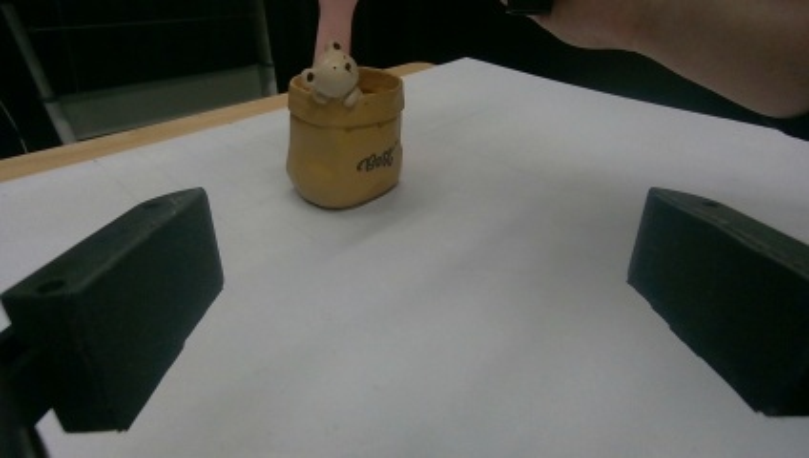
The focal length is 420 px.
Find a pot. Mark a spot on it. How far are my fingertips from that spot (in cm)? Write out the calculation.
Where the fingertips would meet: pixel (423, 211), depth ~ 10.8 cm
Pot: pixel (346, 138), depth ~ 26.2 cm
Forward = object depth - fingertip depth = 26.2 - 10.8 = 15.4 cm
Right of the fingertips ~ -4.2 cm
Down from the fingertips ~ -5.3 cm
Total distance = sqrt(forward**2 + right**2 + down**2) = sqrt(15.4**2 + (-4.2)**2 + (-5.3)**2) = 16.8 cm
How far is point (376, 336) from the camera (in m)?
0.20
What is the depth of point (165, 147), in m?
0.36
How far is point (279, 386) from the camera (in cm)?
17.6
